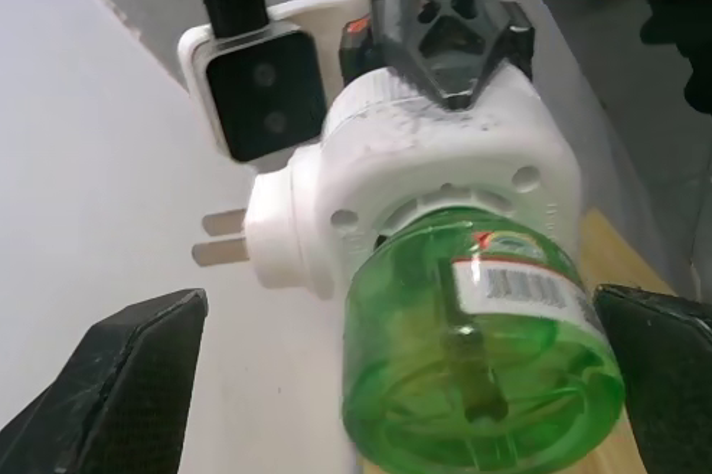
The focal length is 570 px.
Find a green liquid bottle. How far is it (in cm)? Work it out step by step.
Location: (482, 381)
Endpoints: (345, 348), (608, 348)
Apparent size = 608 - 345 = 263 px
Real size ≈ 3.9 cm
Distance = focal length · real size / apparent size = 570 · 3.9 / 263 = 8.5 cm
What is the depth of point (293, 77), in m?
0.196
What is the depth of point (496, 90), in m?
0.114
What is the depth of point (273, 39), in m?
0.187
